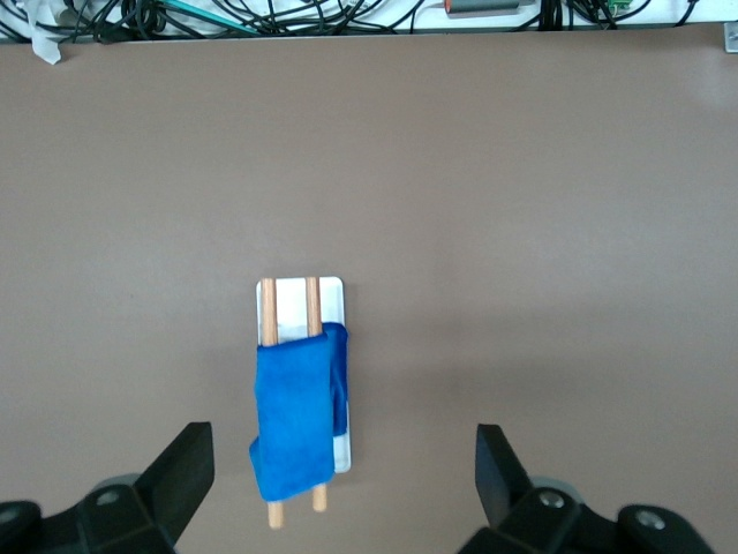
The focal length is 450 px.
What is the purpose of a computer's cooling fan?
A cooling fan moves air through the computer to carry heat away from its components.
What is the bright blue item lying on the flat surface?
It is a piece of blue cloth.
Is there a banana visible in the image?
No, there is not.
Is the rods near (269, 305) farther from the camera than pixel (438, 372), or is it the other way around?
pixel (438, 372)
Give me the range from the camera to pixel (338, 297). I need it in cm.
roughly 55.9 cm
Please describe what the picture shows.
The picture shows a blue cloth draped over two wooden rods and a white object on a plain greyish-brown surface, with black gripper parts at the lower corners and a tangle of cables along the top.
